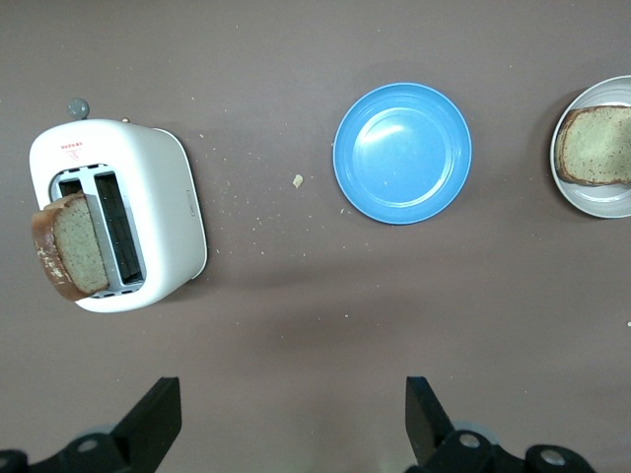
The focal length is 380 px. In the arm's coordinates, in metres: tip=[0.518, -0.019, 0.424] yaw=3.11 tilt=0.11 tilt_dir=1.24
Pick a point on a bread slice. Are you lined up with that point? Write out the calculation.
Bread slice: at (64, 236)
Where the gripper would land: (321, 226)
Offset right in the picture ≈ -0.251 m
Offset up in the picture ≈ 0.029 m (as if seen from straight overhead; perspective puts the point's pixel below the landing spot)
Picture right, in the arm's axes = (cos(yaw), sin(yaw)) = (cos(3.11), sin(3.11)) = (-1.000, 0.032)
Picture up, in the arm's axes = (-sin(yaw), cos(yaw)) = (-0.032, -1.000)
Move = offset right * picture right + offset up * picture up = -0.251 * (-1.000, 0.032) + 0.029 * (-0.032, -1.000) = (0.250, -0.037) m
Target = tip + move = (0.518, -0.019) + (0.250, -0.037) = (0.768, -0.056) m
Length of the move = sqrt(0.250^2 + (-0.037)^2) = 0.253 m
Lined up (within 0.02 m)? 0.253 >= 0.02, so no
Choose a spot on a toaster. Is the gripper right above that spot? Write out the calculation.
Toaster: at (130, 168)
Where the gripper would land: (321, 226)
Offset right in the picture ≈ -0.205 m
Offset up in the picture ≈ 0.095 m
Picture right, in the arm's axes = (cos(yaw), sin(yaw)) = (cos(3.11), sin(3.11)) = (-1.000, 0.032)
Picture up, in the arm's axes = (-sin(yaw), cos(yaw)) = (-0.032, -1.000)
Move = offset right * picture right + offset up * picture up = -0.205 * (-1.000, 0.032) + 0.095 * (-0.032, -1.000) = (0.202, -0.102) m
Target = tip + move = (0.518, -0.019) + (0.202, -0.102) = (0.720, -0.121) m
Length of the move = sqrt(0.202^2 + (-0.102)^2) = 0.226 m
Lined up (within 0.02 m)? 0.226 >= 0.02, so no
